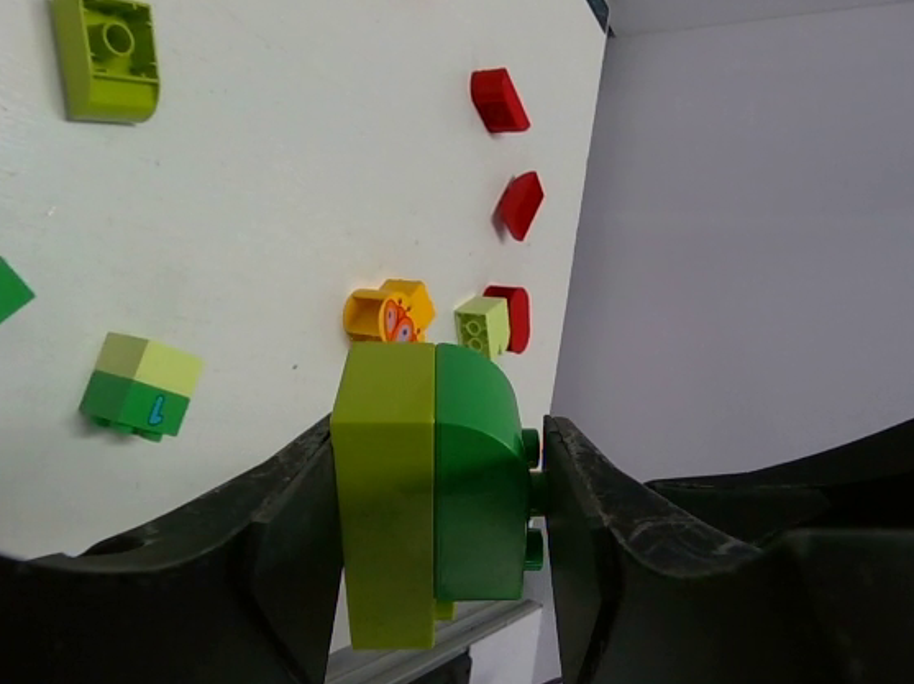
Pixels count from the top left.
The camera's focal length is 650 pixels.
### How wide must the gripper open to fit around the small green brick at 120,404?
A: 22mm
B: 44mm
A

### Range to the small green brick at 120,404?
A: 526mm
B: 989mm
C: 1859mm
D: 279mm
D

